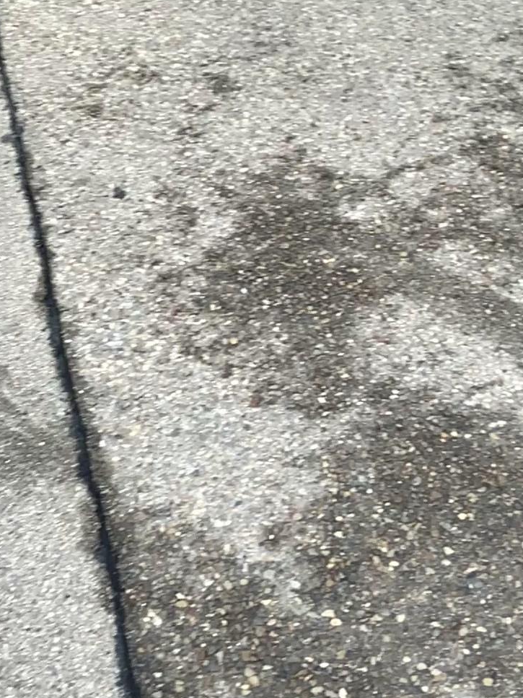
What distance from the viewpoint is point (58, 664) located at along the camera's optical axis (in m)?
1.68

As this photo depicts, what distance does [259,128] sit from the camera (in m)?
2.75

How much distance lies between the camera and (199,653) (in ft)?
5.48

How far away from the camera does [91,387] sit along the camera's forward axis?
2.10 meters

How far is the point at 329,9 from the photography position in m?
3.22

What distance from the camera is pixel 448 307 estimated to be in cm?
220

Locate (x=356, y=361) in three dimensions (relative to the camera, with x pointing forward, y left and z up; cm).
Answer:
(210, -17, -2)

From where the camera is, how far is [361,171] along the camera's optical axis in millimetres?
2571

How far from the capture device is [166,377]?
211 centimetres

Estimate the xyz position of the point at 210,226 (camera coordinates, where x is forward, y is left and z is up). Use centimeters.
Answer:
(245, 11, 26)

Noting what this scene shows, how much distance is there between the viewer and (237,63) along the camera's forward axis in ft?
9.88

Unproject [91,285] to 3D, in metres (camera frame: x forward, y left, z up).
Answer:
(2.33, 0.34, 0.13)
